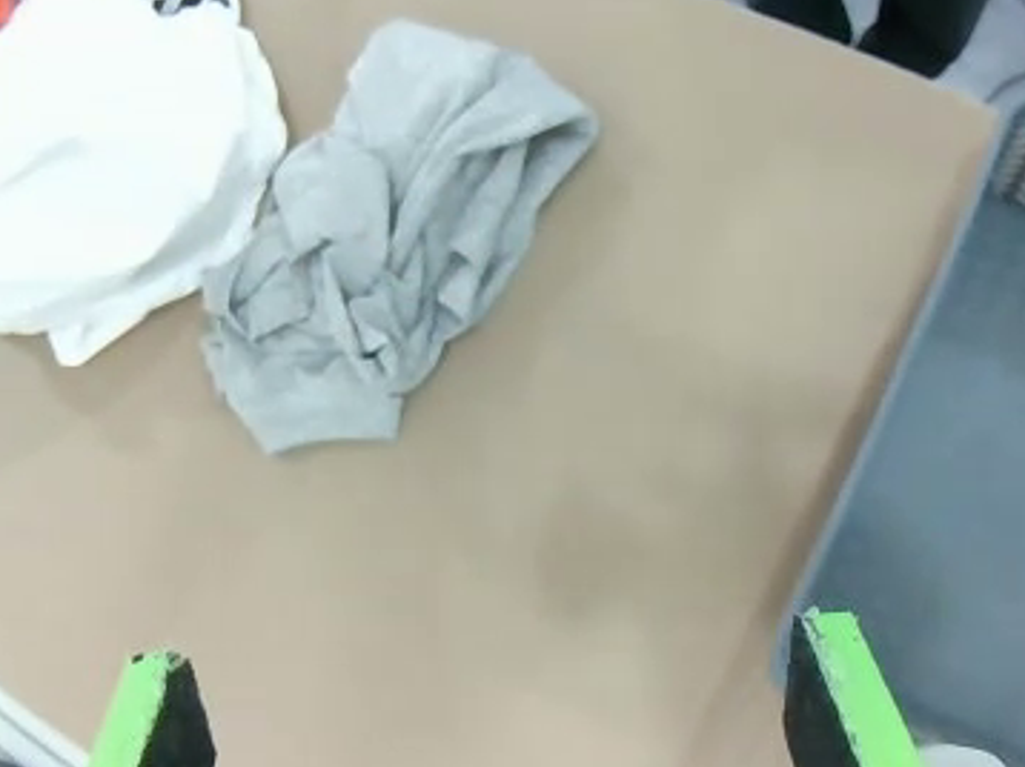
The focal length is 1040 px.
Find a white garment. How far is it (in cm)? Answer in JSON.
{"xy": [55, 178], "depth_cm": 51.6}
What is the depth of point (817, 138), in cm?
57.7
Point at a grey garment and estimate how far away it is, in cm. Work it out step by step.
Location: (399, 221)
Endpoints: (249, 426), (513, 56)
Span in pixels = sqrt((513 - 249)^2 + (426 - 56)^2) = 455 px
True span ≈ 26.3 cm
Depth = focal length * true span / span in pixels = 1040 * 26.3 / 455 = 60.1 cm
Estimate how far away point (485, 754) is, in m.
0.564
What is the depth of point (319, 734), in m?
0.582
